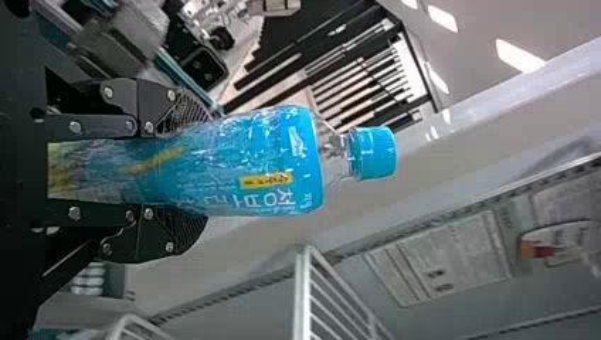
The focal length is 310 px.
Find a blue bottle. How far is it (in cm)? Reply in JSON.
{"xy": [248, 165], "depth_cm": 11.3}
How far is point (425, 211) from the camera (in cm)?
30.8
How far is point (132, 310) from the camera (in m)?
0.42
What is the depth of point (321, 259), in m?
0.33
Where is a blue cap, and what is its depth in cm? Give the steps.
Position in the image: (372, 139)
Edges: (350, 155), (395, 151)
Apparent size = sqrt((395 - 350)**2 + (155 - 151)**2) = 45 px
Physical size ~ 1.8 cm
Distance = focal length * physical size / apparent size = 310 * 1.8 / 45 = 12.4 cm
